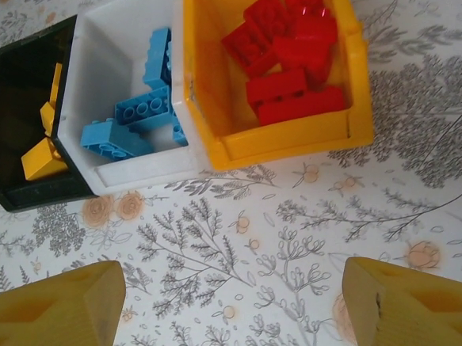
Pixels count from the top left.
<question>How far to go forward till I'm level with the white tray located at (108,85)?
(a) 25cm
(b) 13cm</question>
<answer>(a) 25cm</answer>
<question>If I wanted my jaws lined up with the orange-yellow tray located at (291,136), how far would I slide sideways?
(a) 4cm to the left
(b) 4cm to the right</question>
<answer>(b) 4cm to the right</answer>
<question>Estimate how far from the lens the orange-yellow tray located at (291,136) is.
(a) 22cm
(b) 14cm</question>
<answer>(a) 22cm</answer>
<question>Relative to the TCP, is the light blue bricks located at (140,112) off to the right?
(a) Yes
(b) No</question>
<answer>(b) No</answer>
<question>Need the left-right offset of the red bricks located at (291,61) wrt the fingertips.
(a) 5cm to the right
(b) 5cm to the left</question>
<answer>(a) 5cm to the right</answer>
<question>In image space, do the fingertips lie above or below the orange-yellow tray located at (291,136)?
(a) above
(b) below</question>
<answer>(b) below</answer>
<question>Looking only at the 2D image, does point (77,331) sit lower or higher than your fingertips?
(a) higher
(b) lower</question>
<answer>(b) lower</answer>
